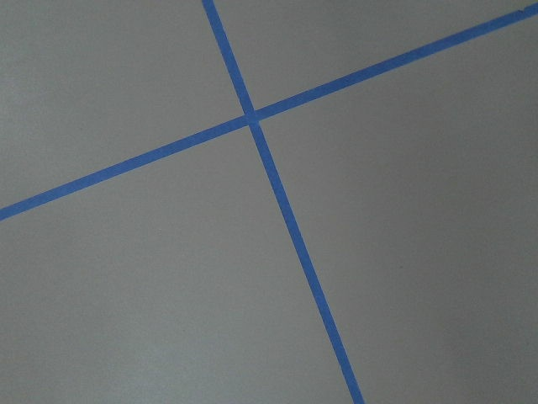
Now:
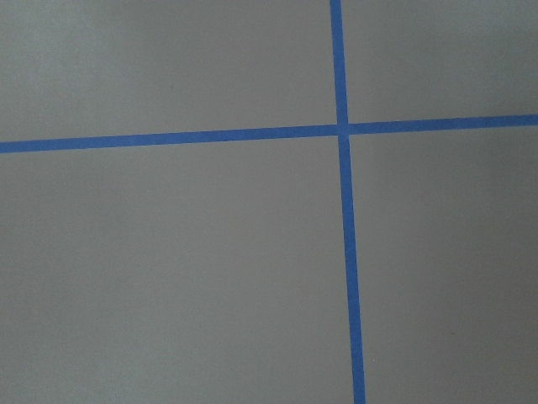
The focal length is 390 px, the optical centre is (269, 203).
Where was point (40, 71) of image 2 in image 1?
out of view
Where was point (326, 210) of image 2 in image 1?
[260, 196]
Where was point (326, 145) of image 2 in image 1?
[241, 137]
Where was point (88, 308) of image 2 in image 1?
[83, 346]
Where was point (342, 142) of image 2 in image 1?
[255, 130]
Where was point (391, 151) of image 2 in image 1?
[301, 124]
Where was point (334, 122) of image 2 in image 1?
[242, 113]
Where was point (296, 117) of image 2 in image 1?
[205, 120]
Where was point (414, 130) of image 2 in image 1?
[317, 98]
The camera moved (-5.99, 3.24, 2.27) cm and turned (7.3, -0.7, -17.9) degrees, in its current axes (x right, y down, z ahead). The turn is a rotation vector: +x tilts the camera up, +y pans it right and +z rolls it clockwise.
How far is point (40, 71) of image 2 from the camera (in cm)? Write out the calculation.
In image 1: out of view, so can't triangulate
Depth ≈ 35.5 cm
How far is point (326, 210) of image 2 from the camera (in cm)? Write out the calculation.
In image 1: (260, 196)
Lens distortion: small
With the camera's turn undone = (260, 196) rotated by (-7.3, 0.7, 17.9) degrees = (260, 243)
Shift in x = 260 - 326 = -66 px
Pixels from centre = 260 - 269 = -9 px
Depth = (focal length · move right - pixels from centre · move ahead) / shift = (390 · (-5.99) - (-9) · 2.27) / (-66) = (-2336.1 - (-20.43)) / (-66) = -2315.67 / (-66) = 35.1 cm
